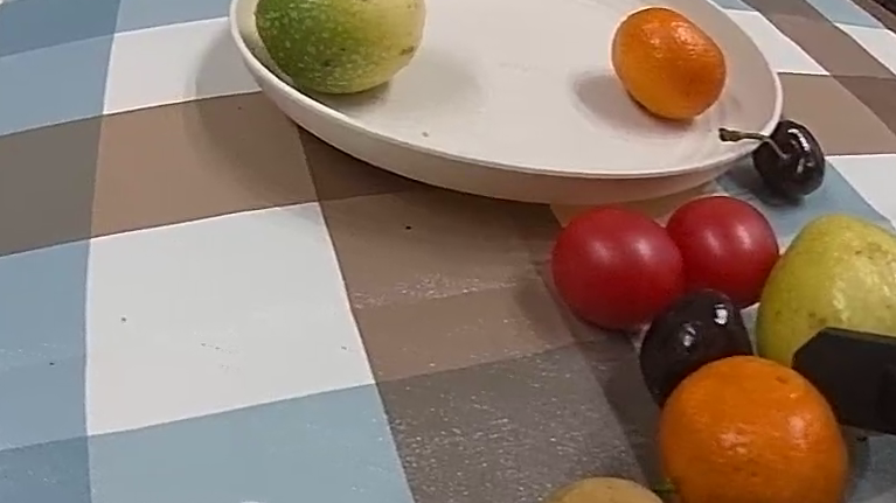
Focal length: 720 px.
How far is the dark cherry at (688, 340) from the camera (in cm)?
16.4
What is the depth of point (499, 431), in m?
0.164
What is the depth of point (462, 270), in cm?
19.6
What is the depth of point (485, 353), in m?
0.179
